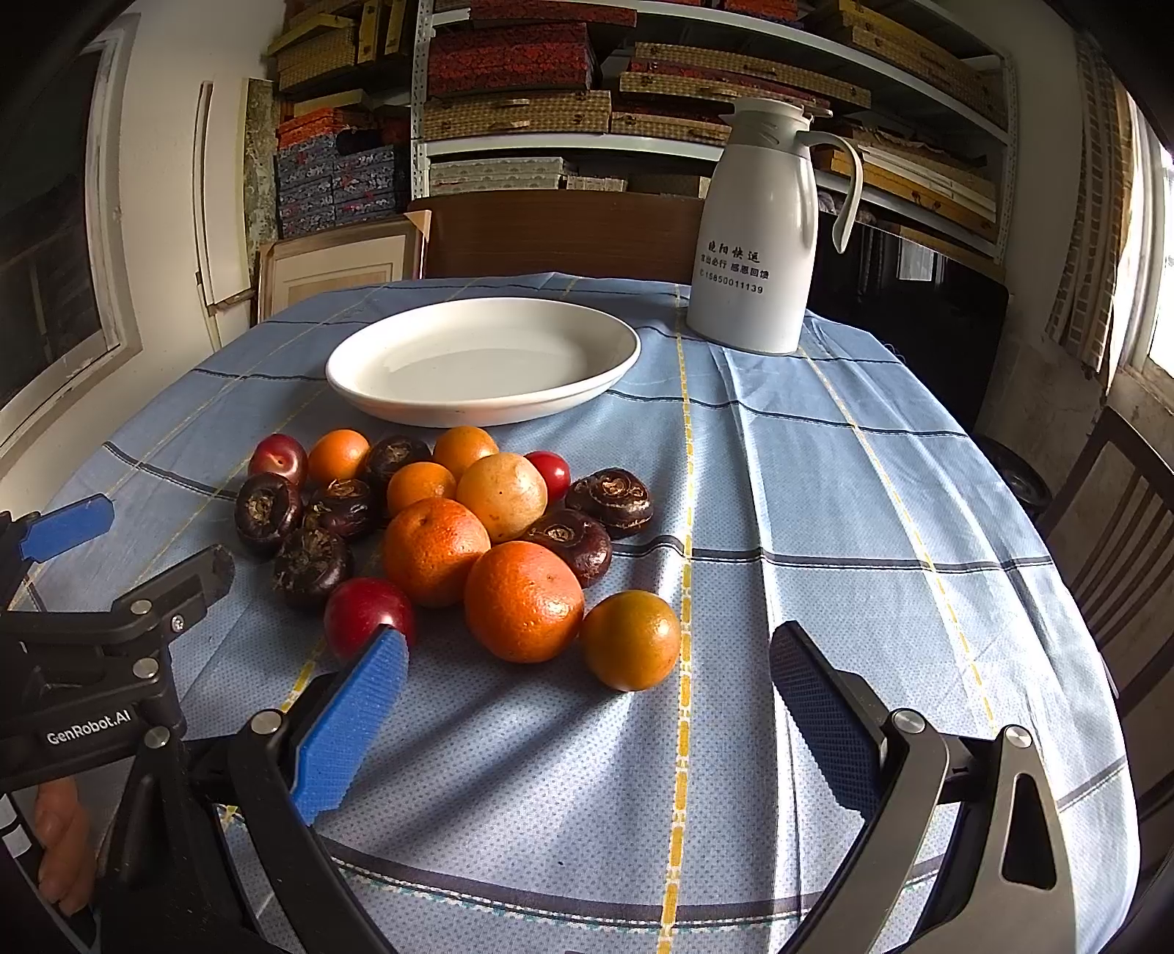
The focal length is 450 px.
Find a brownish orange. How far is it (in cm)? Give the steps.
Pixel: (523, 597)
Edge pixels: (479, 559), (566, 646)
Size in pixels = √((566 - 479)² + (646 - 559)²) = 123 px
True size ≈ 4.4 cm
Distance = focal length · true size / size in pixels = 450 · 4.4 / 123 = 16.1 cm
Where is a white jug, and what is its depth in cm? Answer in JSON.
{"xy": [760, 220], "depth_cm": 37.5}
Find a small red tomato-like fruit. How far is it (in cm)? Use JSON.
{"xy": [365, 604], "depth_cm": 14.5}
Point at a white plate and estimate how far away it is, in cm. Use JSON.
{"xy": [478, 362], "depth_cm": 37.7}
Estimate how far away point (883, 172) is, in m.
0.816
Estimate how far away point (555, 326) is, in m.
0.428
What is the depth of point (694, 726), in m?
0.148
